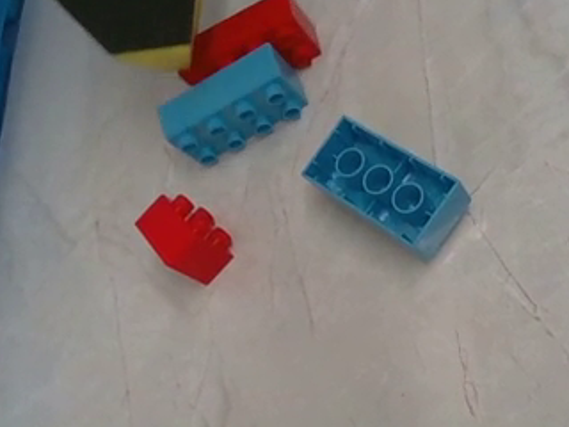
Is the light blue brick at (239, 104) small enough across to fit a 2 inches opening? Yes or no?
yes
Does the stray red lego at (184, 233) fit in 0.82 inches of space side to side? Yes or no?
no
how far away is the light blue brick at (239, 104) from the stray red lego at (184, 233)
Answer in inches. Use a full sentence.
Measured in 3D, the distance from the stray red lego at (184, 233) to the light blue brick at (239, 104) is 2.6 inches.
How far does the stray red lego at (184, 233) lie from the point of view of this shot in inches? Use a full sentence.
From the lens, the stray red lego at (184, 233) is about 12.0 inches away.
